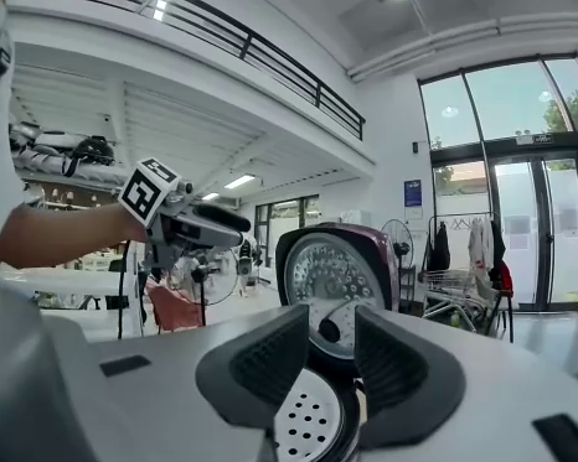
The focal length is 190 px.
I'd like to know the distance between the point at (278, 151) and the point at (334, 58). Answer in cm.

approx. 249.2 cm

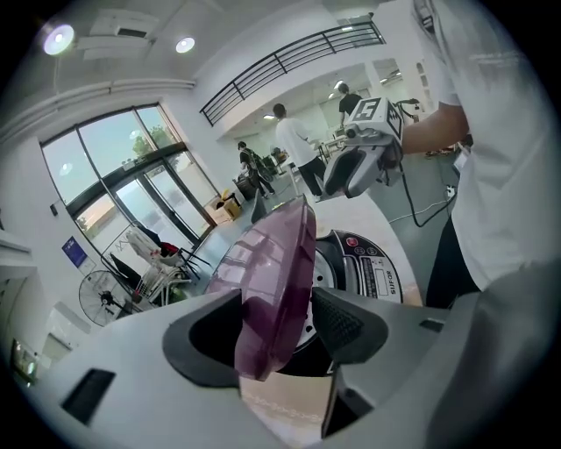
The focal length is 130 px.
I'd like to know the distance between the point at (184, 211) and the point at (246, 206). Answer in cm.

approx. 177.3 cm

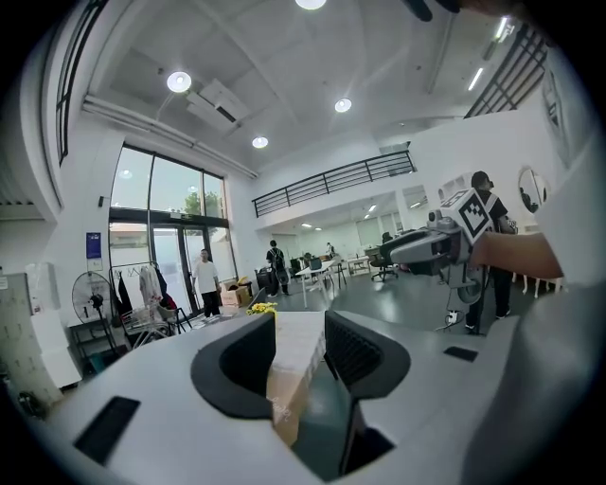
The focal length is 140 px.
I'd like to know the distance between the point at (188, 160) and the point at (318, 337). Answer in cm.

approx. 531.6 cm

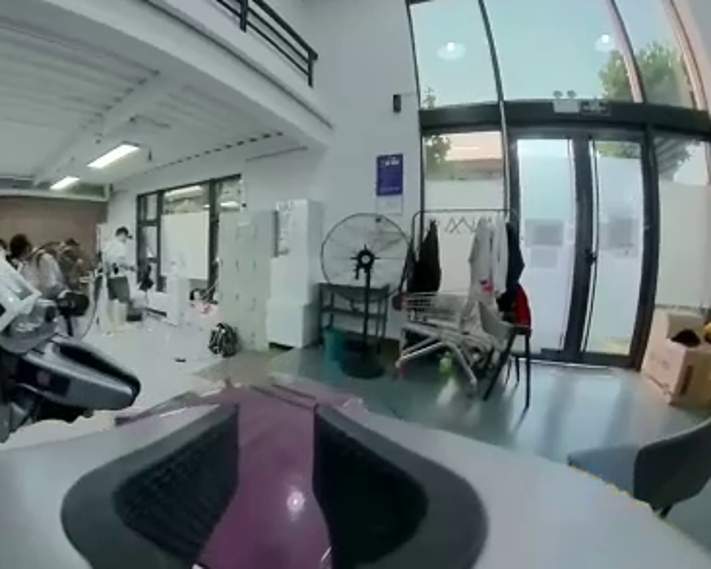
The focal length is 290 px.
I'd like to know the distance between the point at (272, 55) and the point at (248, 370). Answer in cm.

approx. 304.9 cm

